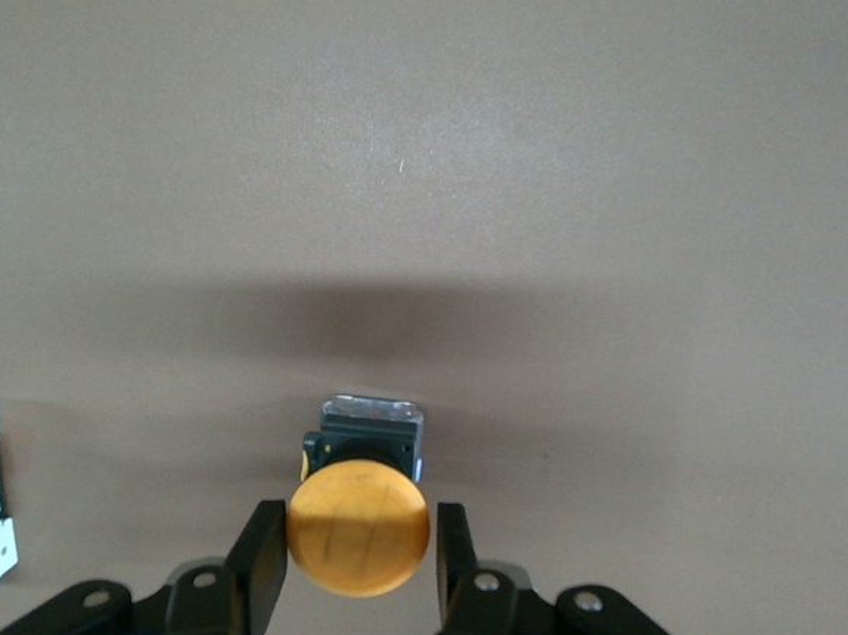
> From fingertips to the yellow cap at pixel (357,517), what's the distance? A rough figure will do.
2cm.
